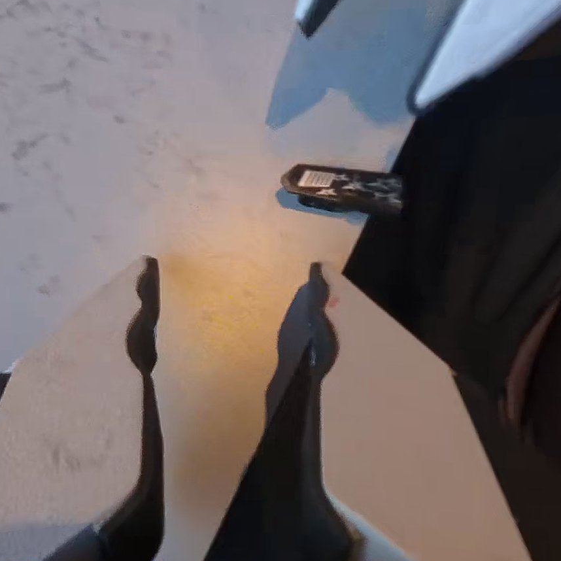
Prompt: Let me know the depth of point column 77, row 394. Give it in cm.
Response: 8.5 cm

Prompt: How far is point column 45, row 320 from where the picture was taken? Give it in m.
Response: 0.146 m

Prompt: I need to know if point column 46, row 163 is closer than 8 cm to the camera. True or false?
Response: false

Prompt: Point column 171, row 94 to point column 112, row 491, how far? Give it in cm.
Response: 13.9 cm

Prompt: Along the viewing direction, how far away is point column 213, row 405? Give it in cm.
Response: 14.8 cm

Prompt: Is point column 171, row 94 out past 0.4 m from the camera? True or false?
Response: false

